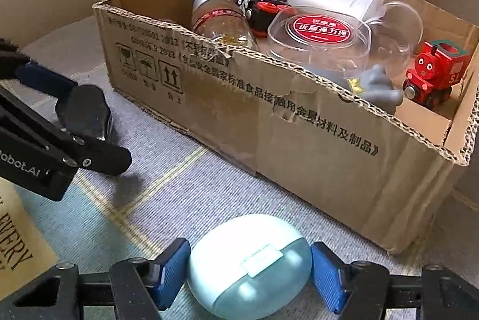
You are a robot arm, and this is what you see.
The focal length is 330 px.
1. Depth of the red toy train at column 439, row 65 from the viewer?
Its depth is about 207mm.
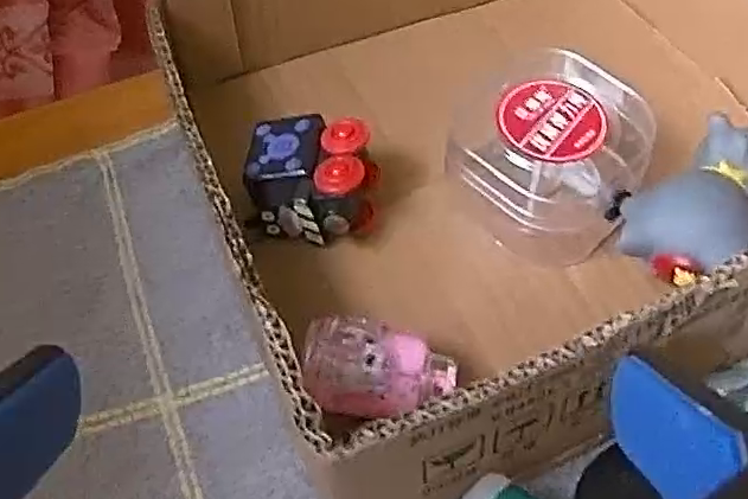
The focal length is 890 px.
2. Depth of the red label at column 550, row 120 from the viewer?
Its depth is about 335mm.
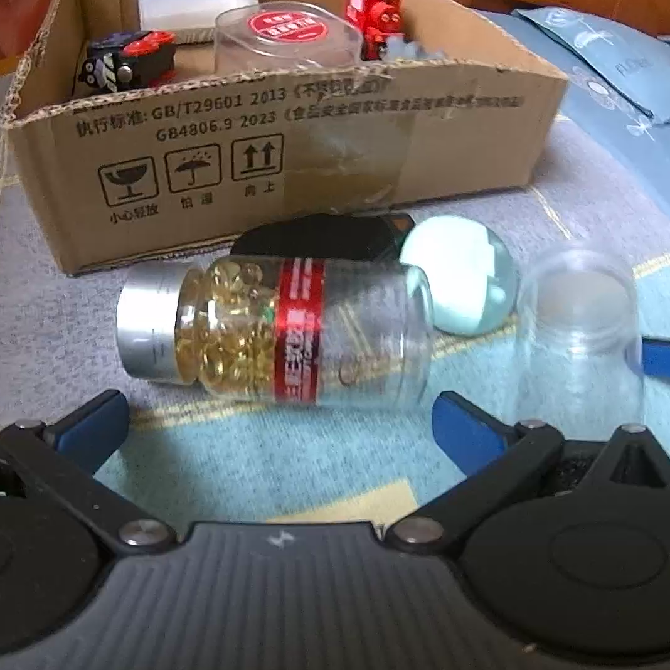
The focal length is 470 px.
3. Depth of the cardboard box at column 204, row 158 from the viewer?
Its depth is about 163mm.
